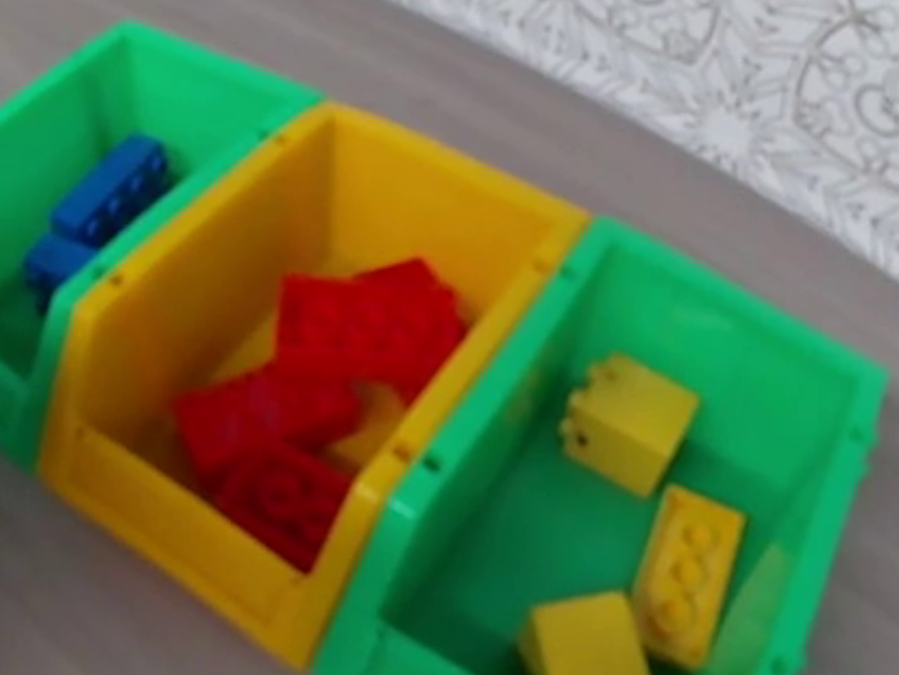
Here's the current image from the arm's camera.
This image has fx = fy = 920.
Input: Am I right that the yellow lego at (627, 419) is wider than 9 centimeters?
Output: No.
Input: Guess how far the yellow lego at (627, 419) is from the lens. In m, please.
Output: 0.328 meters.
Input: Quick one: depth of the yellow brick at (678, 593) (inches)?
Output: 12.3 inches.
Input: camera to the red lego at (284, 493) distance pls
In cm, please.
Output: 31.0 centimeters.
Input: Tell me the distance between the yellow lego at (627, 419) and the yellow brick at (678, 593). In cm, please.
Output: 6.5 centimeters.
